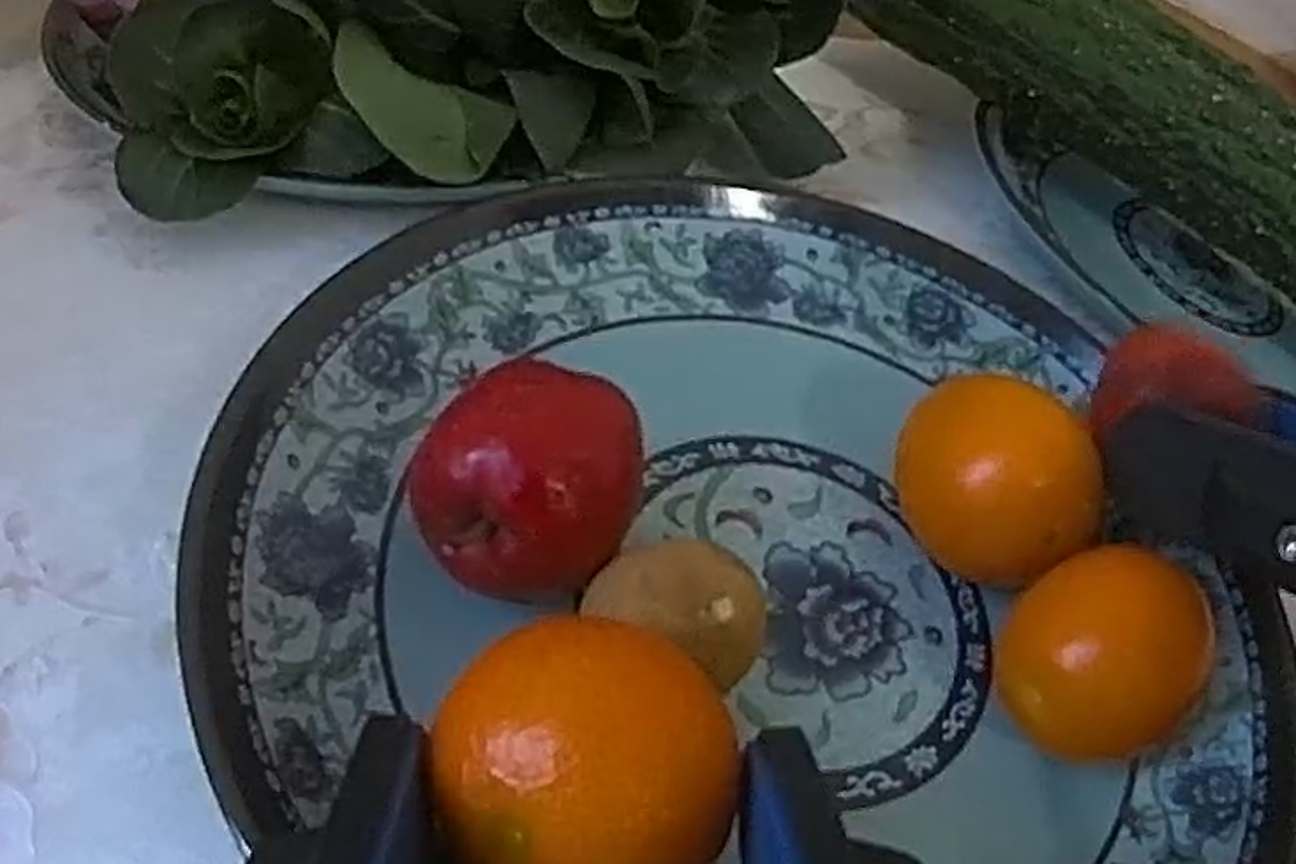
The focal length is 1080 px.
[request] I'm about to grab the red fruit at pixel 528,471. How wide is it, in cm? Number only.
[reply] 2.9
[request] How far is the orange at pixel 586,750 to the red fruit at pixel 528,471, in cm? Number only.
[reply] 4.1
